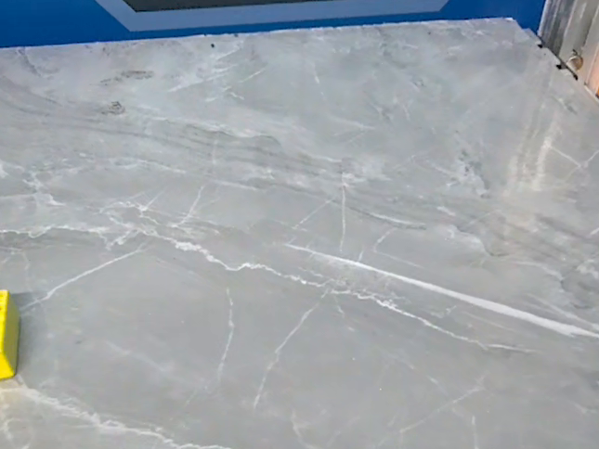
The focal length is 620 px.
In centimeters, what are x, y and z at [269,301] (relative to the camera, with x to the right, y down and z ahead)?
(-1.2, 3.1, 25.3)

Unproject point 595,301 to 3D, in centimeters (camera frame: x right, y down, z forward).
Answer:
(12.4, 3.1, 25.6)

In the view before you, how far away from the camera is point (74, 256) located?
0.270 meters

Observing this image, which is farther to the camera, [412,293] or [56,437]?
[412,293]

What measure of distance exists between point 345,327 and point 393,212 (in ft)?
0.245

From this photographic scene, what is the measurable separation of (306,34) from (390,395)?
0.273 m

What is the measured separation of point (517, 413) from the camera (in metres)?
0.214

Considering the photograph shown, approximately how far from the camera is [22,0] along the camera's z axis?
41.8 cm

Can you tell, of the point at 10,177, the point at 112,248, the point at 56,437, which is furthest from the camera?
the point at 10,177

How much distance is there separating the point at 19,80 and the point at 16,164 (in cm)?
8.0

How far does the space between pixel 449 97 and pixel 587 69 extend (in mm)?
167

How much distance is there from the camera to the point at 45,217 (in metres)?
0.289

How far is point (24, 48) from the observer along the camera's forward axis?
409 millimetres

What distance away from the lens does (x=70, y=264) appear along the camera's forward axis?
0.267 m

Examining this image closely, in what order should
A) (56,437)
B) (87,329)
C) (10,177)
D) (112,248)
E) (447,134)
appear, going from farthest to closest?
(447,134)
(10,177)
(112,248)
(87,329)
(56,437)

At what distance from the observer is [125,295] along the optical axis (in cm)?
25.3

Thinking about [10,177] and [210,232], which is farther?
[10,177]

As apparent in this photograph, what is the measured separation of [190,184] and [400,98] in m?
0.138

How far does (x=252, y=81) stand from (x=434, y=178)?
0.423 feet

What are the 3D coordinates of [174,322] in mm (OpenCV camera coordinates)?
(-49, 37, 242)

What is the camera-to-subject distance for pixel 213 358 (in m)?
0.230

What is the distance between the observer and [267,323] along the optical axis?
0.243 m

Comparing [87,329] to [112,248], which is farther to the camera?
[112,248]
